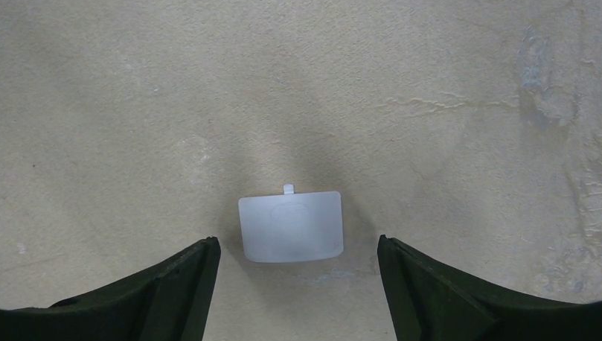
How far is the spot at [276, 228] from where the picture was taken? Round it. That's 6 inches.
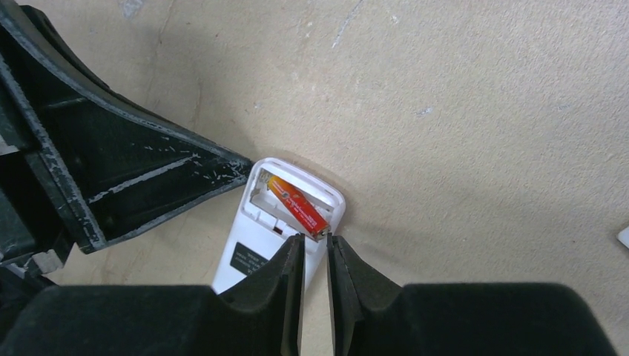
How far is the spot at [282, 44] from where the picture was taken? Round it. That's 7 inches.
